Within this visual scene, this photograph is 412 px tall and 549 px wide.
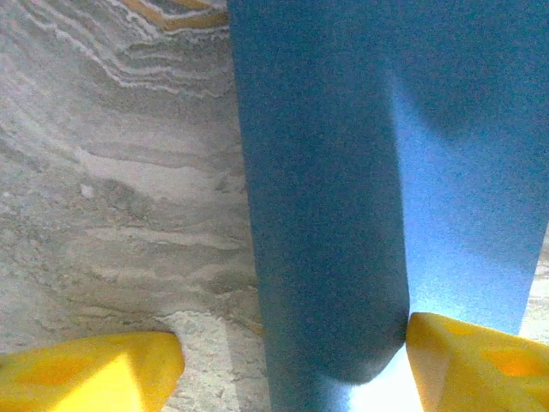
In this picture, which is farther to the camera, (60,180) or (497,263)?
(497,263)

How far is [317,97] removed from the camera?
0.225ft

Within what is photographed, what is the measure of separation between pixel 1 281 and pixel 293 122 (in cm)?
7.3

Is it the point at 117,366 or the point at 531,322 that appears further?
the point at 531,322

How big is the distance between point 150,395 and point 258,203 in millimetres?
57

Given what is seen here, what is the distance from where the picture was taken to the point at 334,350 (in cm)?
9.0

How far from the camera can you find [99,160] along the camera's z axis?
0.220 feet

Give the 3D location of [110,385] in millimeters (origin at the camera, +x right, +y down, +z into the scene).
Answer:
(-34, 36, 67)

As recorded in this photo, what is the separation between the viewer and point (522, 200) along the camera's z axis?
90 millimetres

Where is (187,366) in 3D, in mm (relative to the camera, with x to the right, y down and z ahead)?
(-25, 44, 91)

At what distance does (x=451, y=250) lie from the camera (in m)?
0.09

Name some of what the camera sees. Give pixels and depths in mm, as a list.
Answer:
- paper [360,172]: 76 mm

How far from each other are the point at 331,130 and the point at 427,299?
0.192 ft

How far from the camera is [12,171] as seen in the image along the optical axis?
2.56 inches

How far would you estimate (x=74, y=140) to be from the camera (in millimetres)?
65

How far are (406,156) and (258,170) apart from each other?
3.5cm

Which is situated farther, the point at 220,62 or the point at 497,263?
the point at 497,263

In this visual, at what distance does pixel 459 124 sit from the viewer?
78 mm
